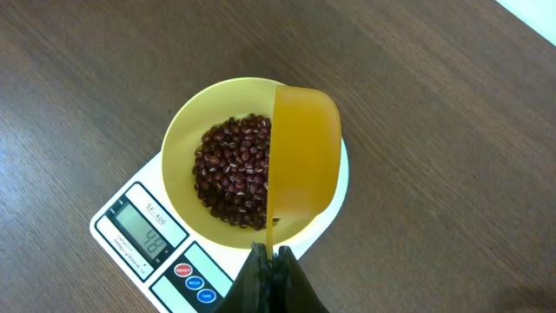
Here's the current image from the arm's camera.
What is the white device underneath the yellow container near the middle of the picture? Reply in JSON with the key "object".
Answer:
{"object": "digital kitchen scale"}
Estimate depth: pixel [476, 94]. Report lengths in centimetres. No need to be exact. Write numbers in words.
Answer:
thirty centimetres
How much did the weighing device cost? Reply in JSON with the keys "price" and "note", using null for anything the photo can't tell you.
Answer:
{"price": null, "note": "The price can't be told from the photo."}
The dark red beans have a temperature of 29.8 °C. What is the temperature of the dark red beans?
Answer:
The dark red beans are at 29.8 °C.
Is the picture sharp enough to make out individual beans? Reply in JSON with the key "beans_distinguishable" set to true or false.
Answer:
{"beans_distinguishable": true}
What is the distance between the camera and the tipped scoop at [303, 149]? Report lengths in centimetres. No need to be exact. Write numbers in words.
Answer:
eleven centimetres
